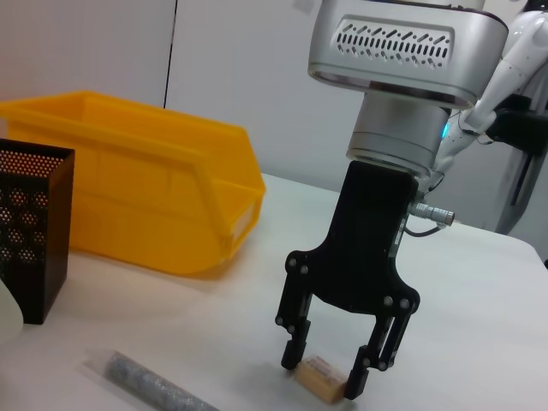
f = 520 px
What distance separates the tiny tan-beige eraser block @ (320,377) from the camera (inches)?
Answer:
13.8
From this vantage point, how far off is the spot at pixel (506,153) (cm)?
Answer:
229.6
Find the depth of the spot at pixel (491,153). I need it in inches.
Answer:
91.2
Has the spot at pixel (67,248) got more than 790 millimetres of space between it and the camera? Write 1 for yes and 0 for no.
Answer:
0
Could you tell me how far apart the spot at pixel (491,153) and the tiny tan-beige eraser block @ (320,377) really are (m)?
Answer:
2.211
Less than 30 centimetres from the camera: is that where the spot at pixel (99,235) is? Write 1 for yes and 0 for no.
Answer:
0
